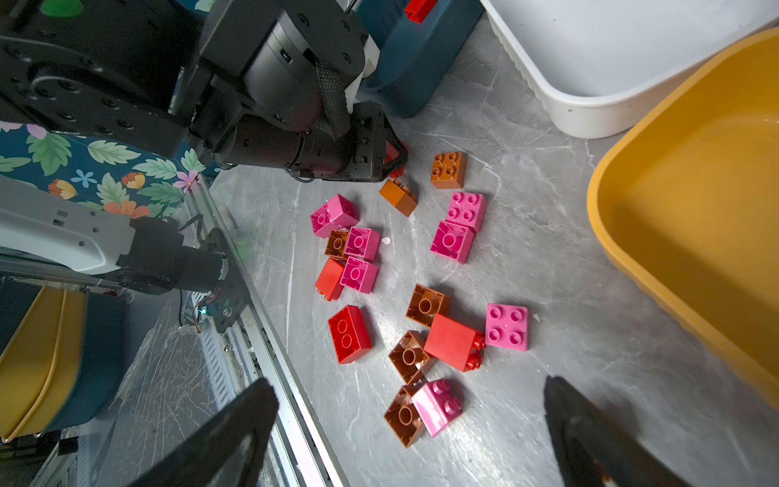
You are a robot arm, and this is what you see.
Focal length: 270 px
For the white container near (601, 56) to be centred across the width of the image, it must move to the left.
The white container near (601, 56), as compared with the small pink lego near (439, 408), is found further to the right in the image.
In image terms, the vertical direction the red lego near (452, 340) must move to reach the yellow bin near (683, 197) is up.
Compared with the yellow bin near (683, 197), the red lego near (452, 340) sits to the left in the photo.
